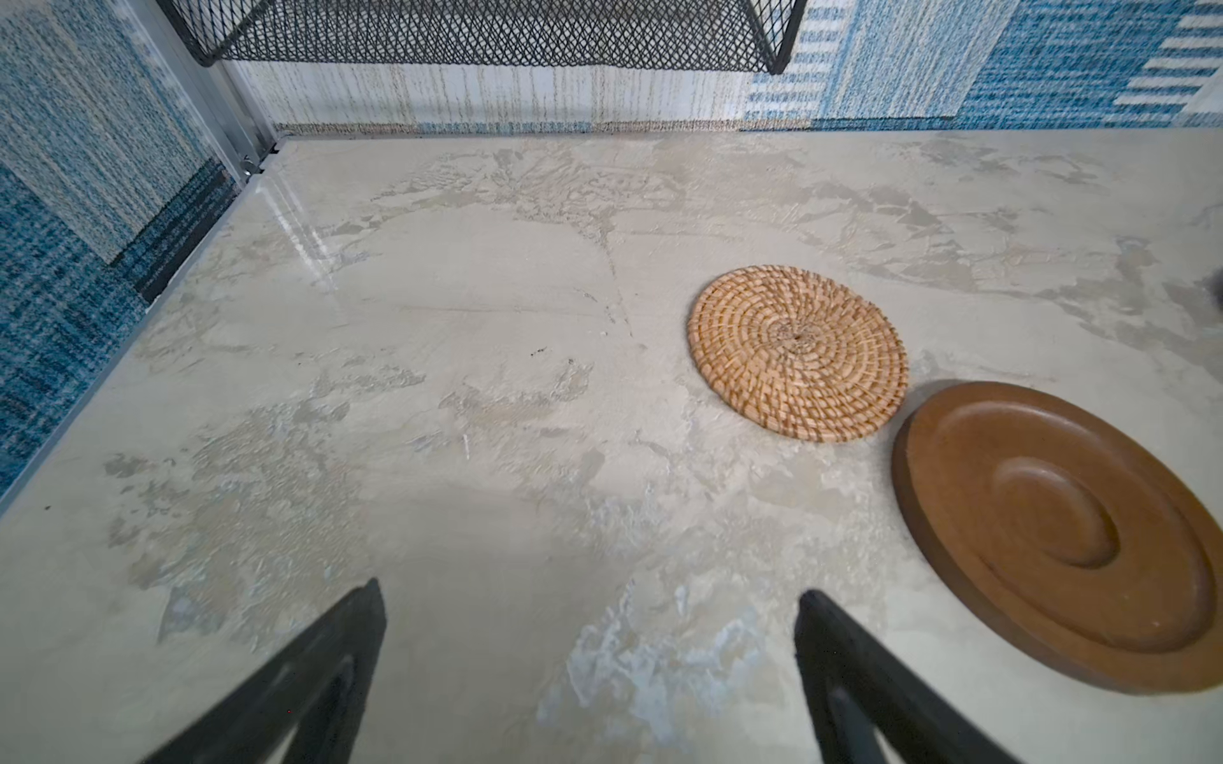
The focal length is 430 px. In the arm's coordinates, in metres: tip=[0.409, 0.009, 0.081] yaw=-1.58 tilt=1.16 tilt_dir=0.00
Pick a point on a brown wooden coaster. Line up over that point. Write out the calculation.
Brown wooden coaster: at (1059, 529)
Spot straight below the gripper: (585, 663)
Offset right in the picture ~ 0.182 m
Offset up in the picture ~ 0.038 m
Picture right, in the arm's axes = (cos(yaw), sin(yaw)) = (cos(-1.58), sin(-1.58)) = (-0.009, -1.000)
Picture up, in the arm's axes = (-sin(yaw), cos(yaw)) = (1.000, -0.009)
Move = offset right * picture right + offset up * picture up = 0.182 * (-0.009, -1.000) + 0.038 * (1.000, -0.009) = (0.036, -0.182) m
Target = tip + move = (0.409, 0.009) + (0.036, -0.182) = (0.445, -0.173) m
Distance to move = sqrt(0.036**2 + (-0.182)**2) = 0.186 m
Already lined up (within 0.02 m)? 0.186 >= 0.02, so no
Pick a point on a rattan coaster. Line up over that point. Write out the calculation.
Rattan coaster: at (796, 348)
Spot straight below the gripper: (585, 663)
Offset right in the picture ~ 0.109 m
Offset up in the picture ~ 0.125 m
Picture right, in the arm's axes = (cos(yaw), sin(yaw)) = (cos(-1.58), sin(-1.58)) = (-0.009, -1.000)
Picture up, in the arm's axes = (-sin(yaw), cos(yaw)) = (1.000, -0.009)
Move = offset right * picture right + offset up * picture up = 0.109 * (-0.009, -1.000) + 0.125 * (1.000, -0.009) = (0.124, -0.110) m
Target = tip + move = (0.409, 0.009) + (0.124, -0.110) = (0.533, -0.101) m
Distance to move = sqrt(0.124**2 + (-0.110)**2) = 0.166 m
Already lined up (within 0.02 m)? 0.166 >= 0.02, so no
